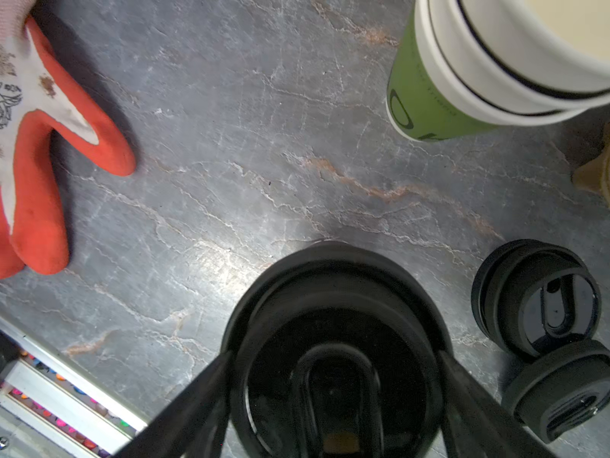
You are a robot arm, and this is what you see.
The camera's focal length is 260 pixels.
Check if point (465, 23) is closer to camera than point (274, 158). Reply YES or NO.
YES
From the camera, how far is point (282, 386) (millimetres)? No need to be exact.
Its depth is about 89 mm.
How far back from point (580, 60) is point (250, 412) along the optical axis (millimetres)? No need to be exact.
It's 36 mm farther away.
What is the distance between point (238, 46) and point (459, 204), measured point to point (millimetres)? No need to be exact.
About 207 mm, straight-line.
For this image, determine the depth of point (459, 204). (in millimetres) No need to be exact.
Estimated at 197 mm.
